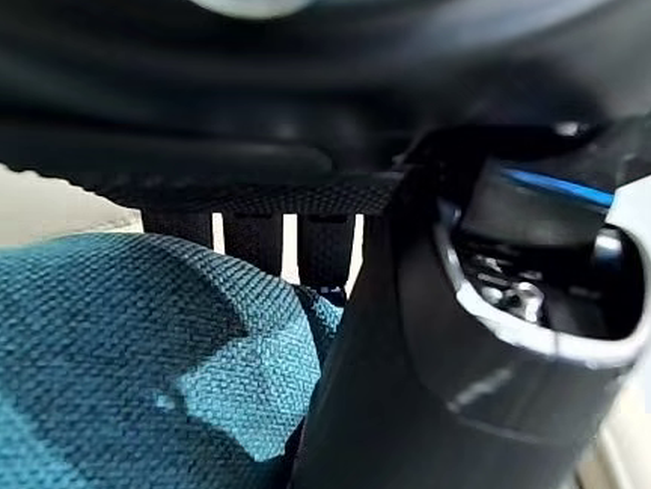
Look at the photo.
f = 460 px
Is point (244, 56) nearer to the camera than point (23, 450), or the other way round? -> point (244, 56)
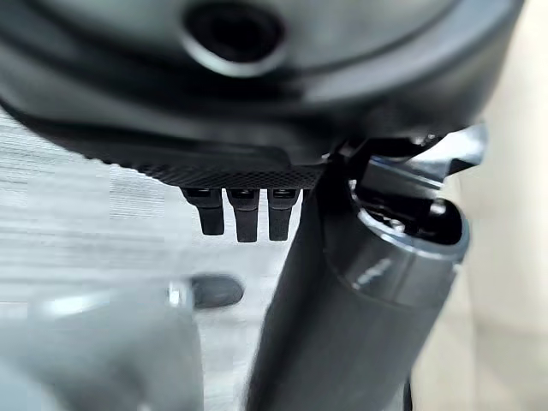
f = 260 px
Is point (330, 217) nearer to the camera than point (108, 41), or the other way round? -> point (108, 41)
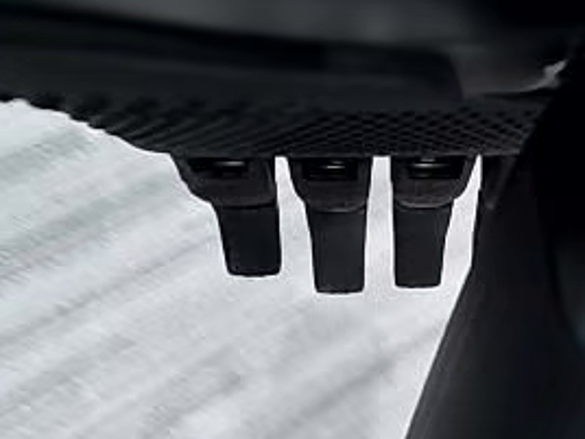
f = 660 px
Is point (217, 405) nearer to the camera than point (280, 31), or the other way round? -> point (280, 31)
